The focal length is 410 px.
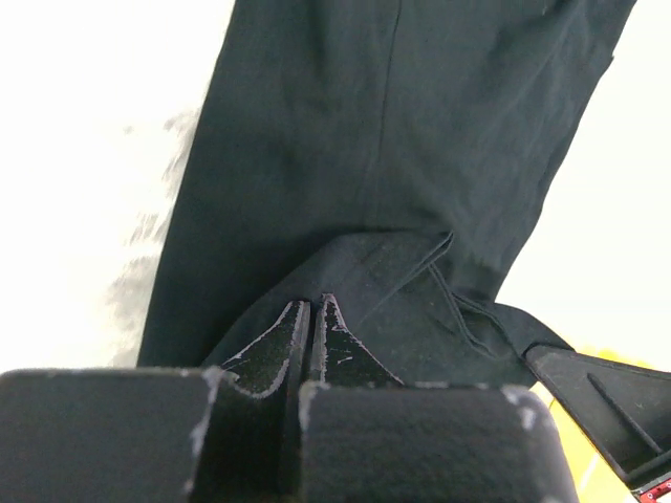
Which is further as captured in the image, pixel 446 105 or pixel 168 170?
pixel 446 105

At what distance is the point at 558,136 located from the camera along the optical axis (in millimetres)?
296

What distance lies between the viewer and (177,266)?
18.0 centimetres

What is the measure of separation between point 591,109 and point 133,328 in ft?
1.18

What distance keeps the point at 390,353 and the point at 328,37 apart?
174 mm

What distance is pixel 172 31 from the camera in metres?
0.15

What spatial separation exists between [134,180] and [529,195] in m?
0.26

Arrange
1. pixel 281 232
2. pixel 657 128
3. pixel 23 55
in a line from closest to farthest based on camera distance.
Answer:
pixel 23 55, pixel 281 232, pixel 657 128

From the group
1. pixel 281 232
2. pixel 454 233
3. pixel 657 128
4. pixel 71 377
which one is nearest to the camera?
pixel 71 377

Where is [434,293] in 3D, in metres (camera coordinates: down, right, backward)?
(0.024, 0.060, -0.246)

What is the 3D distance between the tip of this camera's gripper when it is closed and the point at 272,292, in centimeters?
4.7

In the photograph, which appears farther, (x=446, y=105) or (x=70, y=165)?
(x=446, y=105)

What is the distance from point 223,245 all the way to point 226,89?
0.07 metres

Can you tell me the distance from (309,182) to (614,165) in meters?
0.33

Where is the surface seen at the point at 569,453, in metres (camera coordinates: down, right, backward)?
(0.213, 0.253, -0.434)

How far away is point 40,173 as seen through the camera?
145 mm

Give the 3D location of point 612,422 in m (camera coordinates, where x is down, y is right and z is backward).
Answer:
(0.095, 0.156, -0.228)

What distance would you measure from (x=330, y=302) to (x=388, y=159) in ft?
0.36

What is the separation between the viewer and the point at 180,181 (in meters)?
0.17

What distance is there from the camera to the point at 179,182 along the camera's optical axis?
172 mm

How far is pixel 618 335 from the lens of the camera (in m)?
0.53

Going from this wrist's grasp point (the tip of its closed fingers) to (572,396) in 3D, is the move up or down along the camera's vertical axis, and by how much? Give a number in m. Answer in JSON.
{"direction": "down", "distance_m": 0.067}

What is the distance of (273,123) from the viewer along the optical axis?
0.18 metres

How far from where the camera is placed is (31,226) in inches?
5.84

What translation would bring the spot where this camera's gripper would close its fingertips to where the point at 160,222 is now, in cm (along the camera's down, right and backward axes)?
(-3.1, -6.7, -2.4)

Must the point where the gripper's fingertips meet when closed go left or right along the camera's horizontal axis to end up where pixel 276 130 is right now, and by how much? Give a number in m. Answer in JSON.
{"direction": "left", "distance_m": 0.020}

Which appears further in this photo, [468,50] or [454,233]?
[454,233]
